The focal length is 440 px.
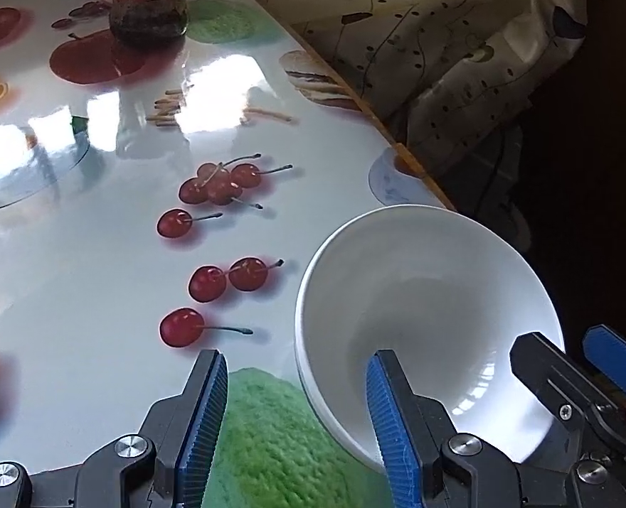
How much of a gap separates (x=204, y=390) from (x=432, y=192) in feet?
0.69

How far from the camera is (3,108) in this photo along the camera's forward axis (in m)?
0.24

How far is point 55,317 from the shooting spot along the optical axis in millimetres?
178

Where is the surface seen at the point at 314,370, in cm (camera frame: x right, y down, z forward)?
(0.1, 3.9, 14.4)

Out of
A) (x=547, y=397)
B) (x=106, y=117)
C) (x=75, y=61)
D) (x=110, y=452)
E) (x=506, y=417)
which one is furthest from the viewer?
(x=75, y=61)

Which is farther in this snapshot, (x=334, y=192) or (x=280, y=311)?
(x=334, y=192)

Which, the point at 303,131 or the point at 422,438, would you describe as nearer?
the point at 422,438

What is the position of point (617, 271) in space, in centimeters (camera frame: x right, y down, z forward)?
(61.9, 3.7, 73.0)

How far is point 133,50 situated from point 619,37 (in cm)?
79.8

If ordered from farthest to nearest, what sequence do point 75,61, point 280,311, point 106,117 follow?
point 75,61 → point 106,117 → point 280,311

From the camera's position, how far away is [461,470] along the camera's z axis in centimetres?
7.1

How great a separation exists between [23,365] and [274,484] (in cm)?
12.4

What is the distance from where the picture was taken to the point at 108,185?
223 mm

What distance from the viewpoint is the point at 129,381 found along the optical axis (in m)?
0.17

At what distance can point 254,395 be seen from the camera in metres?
0.18

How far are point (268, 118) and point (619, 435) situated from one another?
0.26 meters

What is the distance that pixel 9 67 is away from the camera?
26.1 cm

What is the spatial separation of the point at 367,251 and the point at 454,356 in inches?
2.28

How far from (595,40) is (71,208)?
2.839 ft

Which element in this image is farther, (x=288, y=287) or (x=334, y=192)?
(x=334, y=192)

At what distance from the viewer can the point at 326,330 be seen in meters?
0.15

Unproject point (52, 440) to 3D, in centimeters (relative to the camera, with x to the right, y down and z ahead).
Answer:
(-10.9, 8.0, 14.9)

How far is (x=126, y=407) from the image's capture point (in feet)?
0.55
